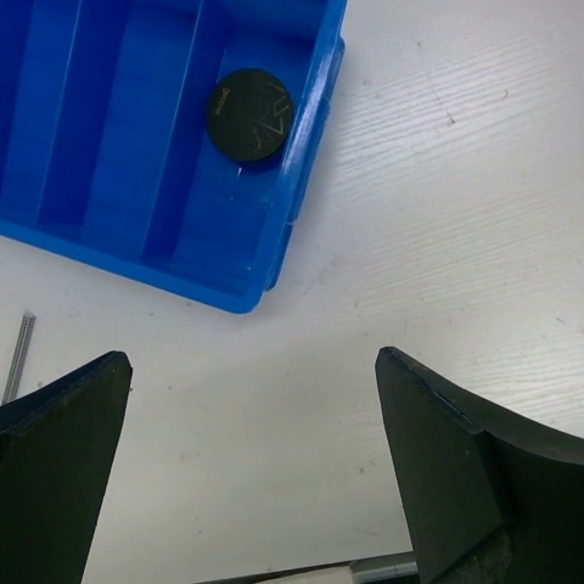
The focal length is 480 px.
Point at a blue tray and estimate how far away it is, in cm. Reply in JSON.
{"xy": [242, 262], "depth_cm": 37.1}
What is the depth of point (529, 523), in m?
0.062
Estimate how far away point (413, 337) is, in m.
0.358
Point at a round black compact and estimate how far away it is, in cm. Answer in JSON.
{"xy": [250, 114], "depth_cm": 32.8}
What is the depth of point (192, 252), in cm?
37.7
